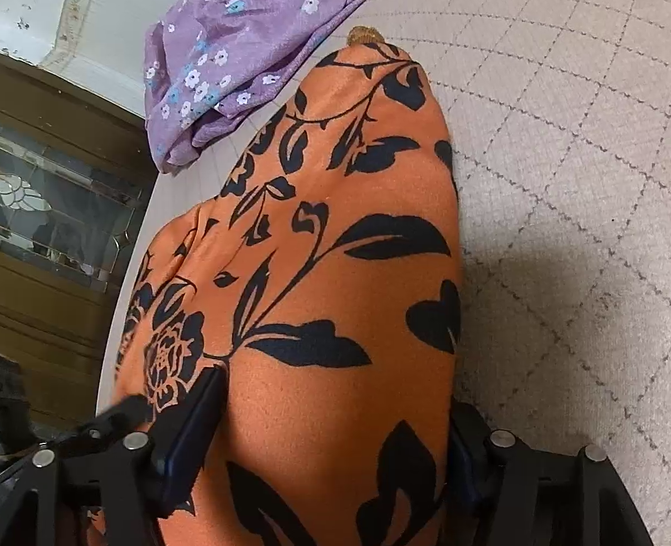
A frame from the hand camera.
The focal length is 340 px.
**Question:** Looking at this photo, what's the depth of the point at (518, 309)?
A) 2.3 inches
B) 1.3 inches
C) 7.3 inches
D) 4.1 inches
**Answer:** D)

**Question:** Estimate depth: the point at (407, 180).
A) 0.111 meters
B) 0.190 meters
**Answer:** A)

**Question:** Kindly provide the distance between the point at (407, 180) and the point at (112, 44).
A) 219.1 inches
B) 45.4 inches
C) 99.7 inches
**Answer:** B)

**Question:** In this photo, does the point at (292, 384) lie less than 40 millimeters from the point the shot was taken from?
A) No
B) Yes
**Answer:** A)

